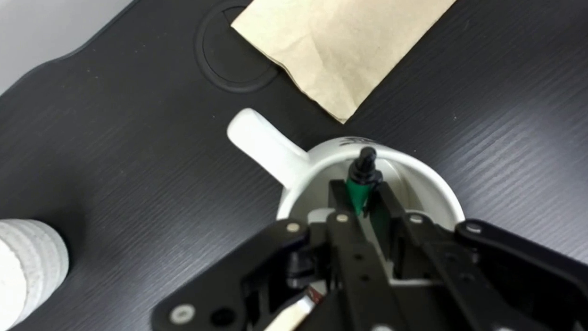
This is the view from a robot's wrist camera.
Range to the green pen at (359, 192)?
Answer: The distance from the camera to the green pen at (359, 192) comes out to 6.2 inches.
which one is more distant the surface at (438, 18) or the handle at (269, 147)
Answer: Between the surface at (438, 18) and the handle at (269, 147), the object deeper in the scene is the surface at (438, 18).
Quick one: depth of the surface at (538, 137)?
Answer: The distance between the lens and the surface at (538, 137) is 9.8 inches.
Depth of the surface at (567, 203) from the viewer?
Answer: The surface at (567, 203) lies at roughly 9.9 inches from the camera.
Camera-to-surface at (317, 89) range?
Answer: In this image, the depth of the surface at (317, 89) is roughly 9.7 inches.
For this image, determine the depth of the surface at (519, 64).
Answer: The range from the camera to the surface at (519, 64) is 9.7 inches.
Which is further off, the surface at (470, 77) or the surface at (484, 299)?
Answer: Of the surface at (470, 77) and the surface at (484, 299), the one with the larger depth is the surface at (470, 77).
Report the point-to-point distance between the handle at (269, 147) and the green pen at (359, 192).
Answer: The distance separating the handle at (269, 147) and the green pen at (359, 192) is roughly 1.9 inches.
